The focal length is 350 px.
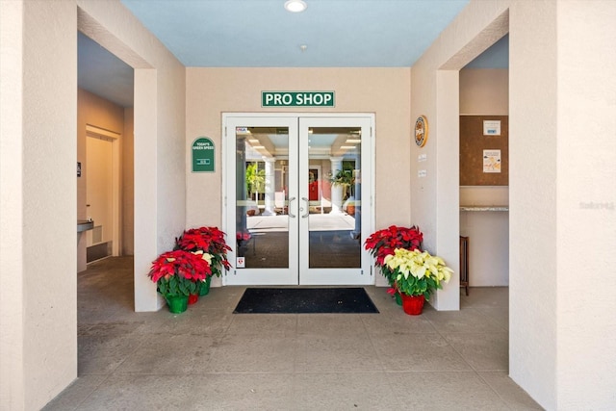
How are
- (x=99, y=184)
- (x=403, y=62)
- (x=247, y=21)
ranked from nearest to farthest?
1. (x=247, y=21)
2. (x=403, y=62)
3. (x=99, y=184)

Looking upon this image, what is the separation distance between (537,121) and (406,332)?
199 centimetres

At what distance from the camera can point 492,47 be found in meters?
3.78

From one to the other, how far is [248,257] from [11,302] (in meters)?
2.87

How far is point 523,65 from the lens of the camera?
2186 millimetres

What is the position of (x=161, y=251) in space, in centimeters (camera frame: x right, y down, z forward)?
(-154, 48, 363)

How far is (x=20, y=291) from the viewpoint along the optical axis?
1.86 meters

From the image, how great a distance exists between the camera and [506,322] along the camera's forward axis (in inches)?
129

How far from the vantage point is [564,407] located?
1.91 m

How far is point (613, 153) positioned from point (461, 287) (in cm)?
275

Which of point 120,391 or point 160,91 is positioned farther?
point 160,91

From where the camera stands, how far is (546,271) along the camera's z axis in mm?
1983

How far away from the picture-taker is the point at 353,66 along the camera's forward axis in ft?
14.4

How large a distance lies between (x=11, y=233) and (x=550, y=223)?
295cm

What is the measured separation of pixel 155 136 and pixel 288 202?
5.92 feet

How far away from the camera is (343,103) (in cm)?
446

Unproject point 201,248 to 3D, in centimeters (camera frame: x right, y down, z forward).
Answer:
(-119, 48, 387)

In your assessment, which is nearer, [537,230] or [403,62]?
[537,230]

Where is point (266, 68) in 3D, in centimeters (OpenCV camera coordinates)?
(-53, -174, 442)

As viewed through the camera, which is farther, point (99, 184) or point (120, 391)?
point (99, 184)

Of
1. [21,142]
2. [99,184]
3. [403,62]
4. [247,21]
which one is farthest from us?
[99,184]

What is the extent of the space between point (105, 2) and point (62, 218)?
1.70 m

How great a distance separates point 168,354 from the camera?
2662 mm
